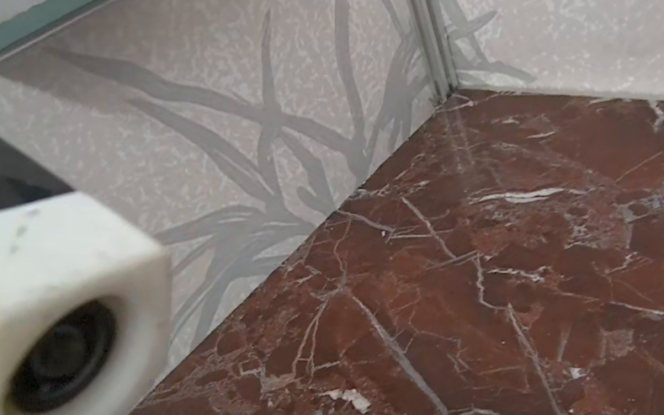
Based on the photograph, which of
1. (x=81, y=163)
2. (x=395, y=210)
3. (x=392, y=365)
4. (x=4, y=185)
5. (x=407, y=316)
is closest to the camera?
(x=4, y=185)

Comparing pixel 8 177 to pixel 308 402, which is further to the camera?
pixel 308 402

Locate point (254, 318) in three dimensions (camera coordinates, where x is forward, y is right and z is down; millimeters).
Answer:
(630, -85, 118)

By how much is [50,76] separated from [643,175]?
0.587m

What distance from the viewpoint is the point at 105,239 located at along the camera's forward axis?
0.085 metres

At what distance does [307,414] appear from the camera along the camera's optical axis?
0.498 m

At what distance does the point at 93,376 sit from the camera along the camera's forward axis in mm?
89

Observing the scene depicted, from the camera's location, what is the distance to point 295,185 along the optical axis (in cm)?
77.2

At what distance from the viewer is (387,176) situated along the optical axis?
0.749 m

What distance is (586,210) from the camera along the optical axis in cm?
55.5

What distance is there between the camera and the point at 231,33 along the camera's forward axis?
0.678 meters

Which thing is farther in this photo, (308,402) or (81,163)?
(81,163)

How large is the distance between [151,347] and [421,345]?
440mm

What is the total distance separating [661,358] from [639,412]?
0.049 metres

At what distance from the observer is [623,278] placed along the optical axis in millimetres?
475

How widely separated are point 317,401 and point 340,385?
0.079 ft

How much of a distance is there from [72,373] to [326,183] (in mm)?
719

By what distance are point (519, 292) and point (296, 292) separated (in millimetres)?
247

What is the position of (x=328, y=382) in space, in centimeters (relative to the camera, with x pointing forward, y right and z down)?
(51.6, -0.2, 15.3)

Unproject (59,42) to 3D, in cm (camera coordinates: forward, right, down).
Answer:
(56.8, -25.8, -14.4)

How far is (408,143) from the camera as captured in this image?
79.4 cm

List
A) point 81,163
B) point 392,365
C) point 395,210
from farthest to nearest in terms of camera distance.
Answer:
point 395,210, point 81,163, point 392,365

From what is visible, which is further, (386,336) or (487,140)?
(487,140)
